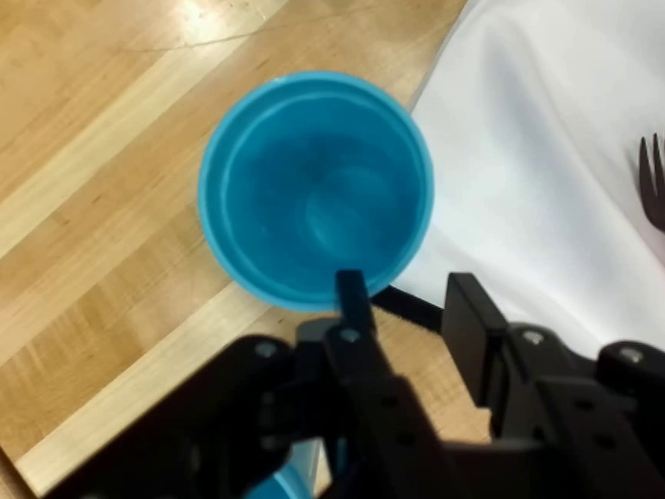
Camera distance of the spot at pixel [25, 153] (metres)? 0.343 metres
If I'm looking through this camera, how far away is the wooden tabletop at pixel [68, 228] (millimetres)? 340 millimetres
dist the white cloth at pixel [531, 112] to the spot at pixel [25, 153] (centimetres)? 29.9 centimetres
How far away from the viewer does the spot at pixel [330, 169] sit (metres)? 0.247 metres
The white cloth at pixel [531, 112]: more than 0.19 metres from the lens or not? yes
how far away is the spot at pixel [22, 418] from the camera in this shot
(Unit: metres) 0.342 metres
